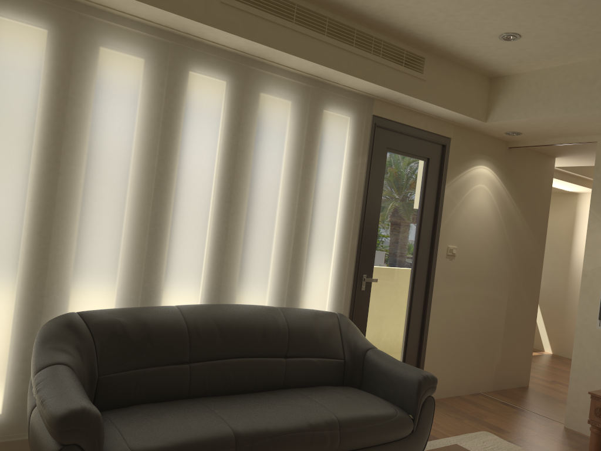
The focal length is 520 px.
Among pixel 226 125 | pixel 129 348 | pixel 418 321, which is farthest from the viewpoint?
pixel 418 321

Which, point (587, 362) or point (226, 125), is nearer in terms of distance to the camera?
point (226, 125)

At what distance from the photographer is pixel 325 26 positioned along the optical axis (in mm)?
3573

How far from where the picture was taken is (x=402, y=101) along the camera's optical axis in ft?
14.0

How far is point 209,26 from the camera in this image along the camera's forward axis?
3102 mm

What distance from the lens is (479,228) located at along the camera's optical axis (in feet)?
17.0

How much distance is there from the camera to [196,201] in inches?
135

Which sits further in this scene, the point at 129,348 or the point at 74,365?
the point at 129,348

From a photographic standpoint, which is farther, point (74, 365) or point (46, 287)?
point (46, 287)

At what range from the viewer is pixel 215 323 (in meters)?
3.14

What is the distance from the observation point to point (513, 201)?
216 inches

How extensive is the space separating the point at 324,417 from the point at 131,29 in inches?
99.2

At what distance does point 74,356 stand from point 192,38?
2.03 metres

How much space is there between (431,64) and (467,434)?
2.97 meters

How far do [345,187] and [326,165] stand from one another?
26 centimetres

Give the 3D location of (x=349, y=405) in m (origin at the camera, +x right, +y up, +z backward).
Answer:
(0.29, -1.07, -3.09)

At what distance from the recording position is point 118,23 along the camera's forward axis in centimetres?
307

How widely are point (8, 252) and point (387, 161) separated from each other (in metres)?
2.95

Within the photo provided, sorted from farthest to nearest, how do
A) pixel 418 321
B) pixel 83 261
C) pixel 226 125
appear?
pixel 418 321 → pixel 226 125 → pixel 83 261

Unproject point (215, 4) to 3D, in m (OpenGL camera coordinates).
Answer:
(-0.51, 1.32, -3.11)

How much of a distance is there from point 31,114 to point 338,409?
238cm

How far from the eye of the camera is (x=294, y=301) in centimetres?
393

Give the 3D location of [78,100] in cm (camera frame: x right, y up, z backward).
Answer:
(-127, 71, -297)
